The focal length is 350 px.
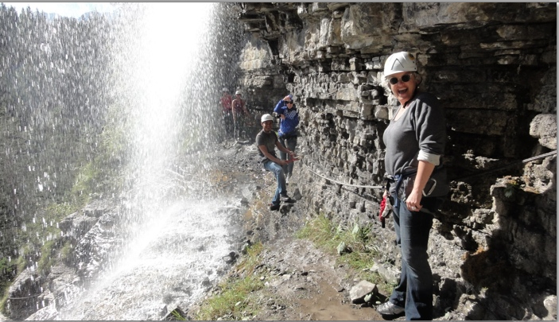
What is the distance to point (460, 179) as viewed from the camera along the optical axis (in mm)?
3119

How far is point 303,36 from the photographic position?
249 inches

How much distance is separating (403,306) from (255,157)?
8737 mm

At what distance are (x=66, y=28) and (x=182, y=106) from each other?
1360cm

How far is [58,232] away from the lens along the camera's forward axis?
11773 millimetres

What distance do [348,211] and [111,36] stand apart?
22.3 m

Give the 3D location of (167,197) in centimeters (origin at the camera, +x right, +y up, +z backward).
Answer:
(-345, -113, -1085)

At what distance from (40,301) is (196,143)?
7169mm

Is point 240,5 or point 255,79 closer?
point 240,5

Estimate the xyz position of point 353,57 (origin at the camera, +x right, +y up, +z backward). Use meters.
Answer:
(0.92, 1.28, -4.38)

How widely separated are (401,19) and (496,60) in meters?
0.88

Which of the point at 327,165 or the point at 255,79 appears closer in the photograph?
the point at 327,165

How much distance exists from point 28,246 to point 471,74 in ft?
48.2

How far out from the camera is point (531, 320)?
257cm

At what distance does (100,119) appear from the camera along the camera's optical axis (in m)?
20.0

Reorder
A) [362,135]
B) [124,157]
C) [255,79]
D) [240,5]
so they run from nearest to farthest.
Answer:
1. [362,135]
2. [240,5]
3. [255,79]
4. [124,157]

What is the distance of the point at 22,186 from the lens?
16.1 meters

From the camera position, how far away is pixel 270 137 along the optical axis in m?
7.19

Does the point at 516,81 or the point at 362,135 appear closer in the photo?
the point at 516,81

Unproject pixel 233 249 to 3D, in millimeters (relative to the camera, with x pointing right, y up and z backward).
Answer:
(-925, -1770, -7074)

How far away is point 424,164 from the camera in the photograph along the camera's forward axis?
7.93ft

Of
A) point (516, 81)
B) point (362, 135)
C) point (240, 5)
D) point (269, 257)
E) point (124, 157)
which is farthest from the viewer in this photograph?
point (124, 157)

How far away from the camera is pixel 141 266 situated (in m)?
7.39
